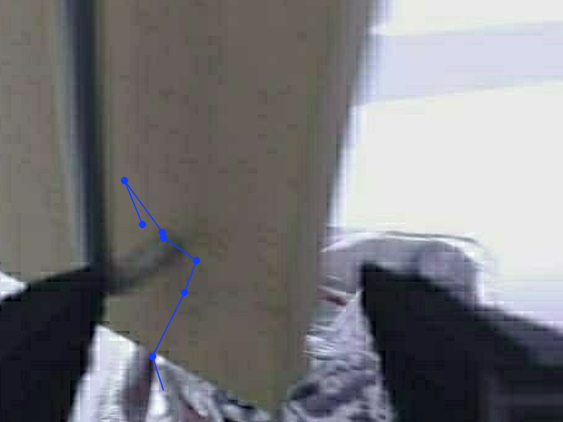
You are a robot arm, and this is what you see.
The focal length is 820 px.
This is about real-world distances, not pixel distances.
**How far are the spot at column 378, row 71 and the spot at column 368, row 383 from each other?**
18.3 in.

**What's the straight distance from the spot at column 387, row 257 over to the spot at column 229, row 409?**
7.6 in.

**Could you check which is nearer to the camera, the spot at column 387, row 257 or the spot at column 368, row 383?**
The spot at column 368, row 383.

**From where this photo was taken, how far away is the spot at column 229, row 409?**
20.9 in.

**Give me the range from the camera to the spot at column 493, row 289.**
26.6 in.

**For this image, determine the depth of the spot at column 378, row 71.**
36.5 in.

